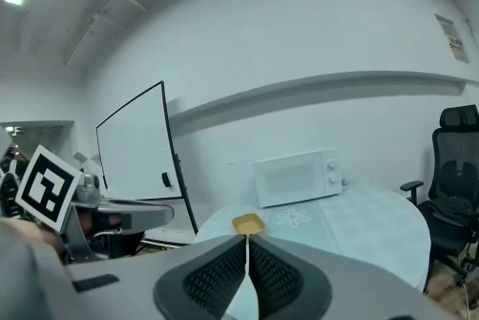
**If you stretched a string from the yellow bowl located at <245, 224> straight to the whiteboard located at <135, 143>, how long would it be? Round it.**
About 115 cm

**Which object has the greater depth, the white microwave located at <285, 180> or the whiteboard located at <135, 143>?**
The whiteboard

